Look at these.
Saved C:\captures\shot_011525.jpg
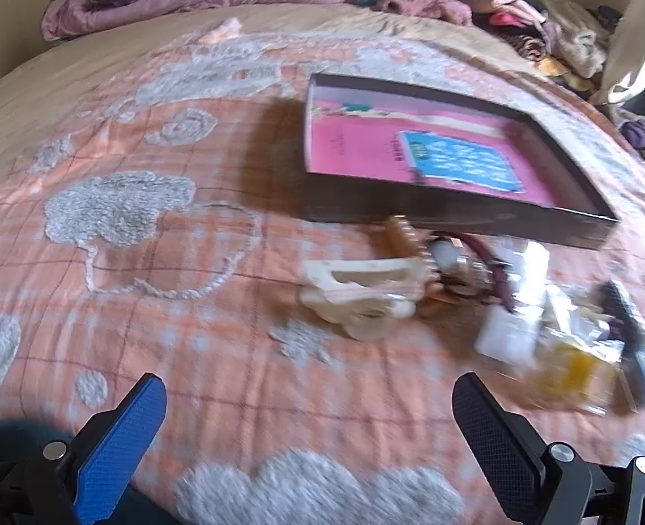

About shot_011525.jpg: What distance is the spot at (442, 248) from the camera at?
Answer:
roughly 23.7 cm
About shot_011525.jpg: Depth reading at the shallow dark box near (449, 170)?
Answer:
roughly 30.9 cm
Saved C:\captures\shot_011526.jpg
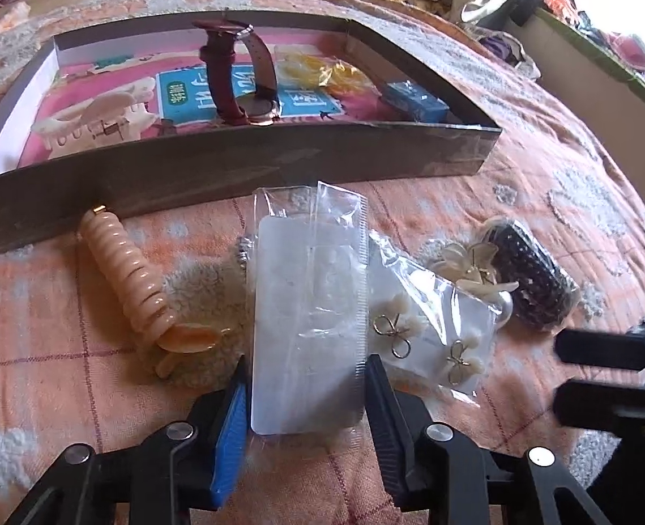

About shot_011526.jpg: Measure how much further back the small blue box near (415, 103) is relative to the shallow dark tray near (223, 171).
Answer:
roughly 7.0 cm
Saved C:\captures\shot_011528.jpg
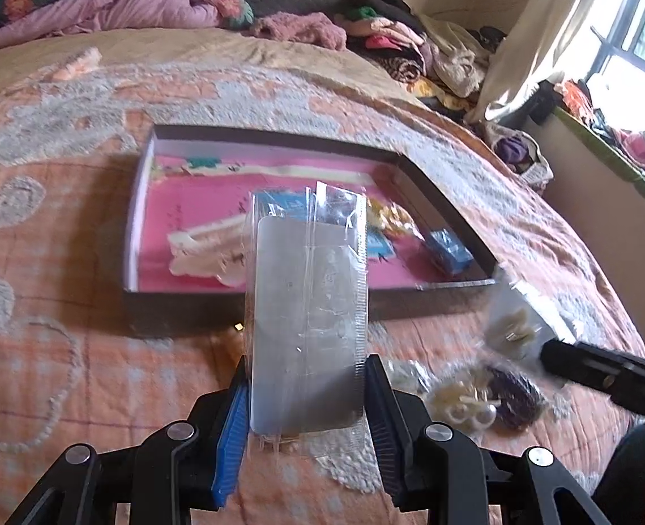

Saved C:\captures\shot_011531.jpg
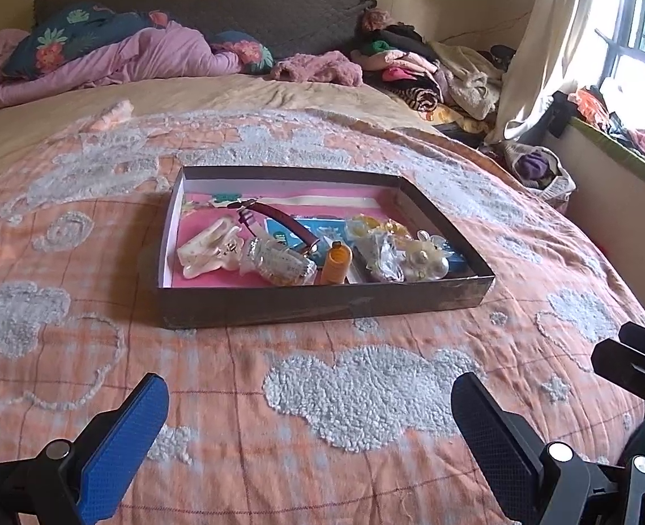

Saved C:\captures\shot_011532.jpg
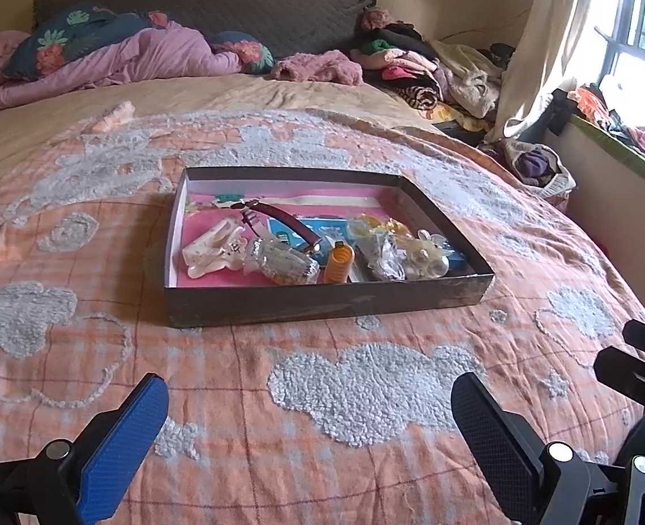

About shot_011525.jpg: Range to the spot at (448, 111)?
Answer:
roughly 39.8 cm
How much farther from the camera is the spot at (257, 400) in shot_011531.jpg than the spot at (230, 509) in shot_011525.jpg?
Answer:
7.4 cm
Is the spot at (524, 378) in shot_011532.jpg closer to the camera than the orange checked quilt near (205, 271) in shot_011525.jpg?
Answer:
no
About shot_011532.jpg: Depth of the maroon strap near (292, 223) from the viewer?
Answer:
roughly 32.1 cm
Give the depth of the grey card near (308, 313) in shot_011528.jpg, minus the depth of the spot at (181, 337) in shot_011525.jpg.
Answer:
-8.0 cm
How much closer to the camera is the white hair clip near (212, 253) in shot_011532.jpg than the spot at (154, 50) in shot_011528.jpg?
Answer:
44.4 cm
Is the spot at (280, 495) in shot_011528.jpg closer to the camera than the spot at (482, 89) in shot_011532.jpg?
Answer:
yes
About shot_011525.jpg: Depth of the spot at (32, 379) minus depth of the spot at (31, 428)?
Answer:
roughly 2.2 cm
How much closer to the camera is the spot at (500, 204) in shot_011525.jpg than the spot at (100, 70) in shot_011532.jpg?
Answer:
83.0 cm
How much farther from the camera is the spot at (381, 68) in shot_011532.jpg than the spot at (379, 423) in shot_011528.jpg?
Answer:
151.9 cm
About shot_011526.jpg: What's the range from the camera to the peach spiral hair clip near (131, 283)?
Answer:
roughly 10.9 cm
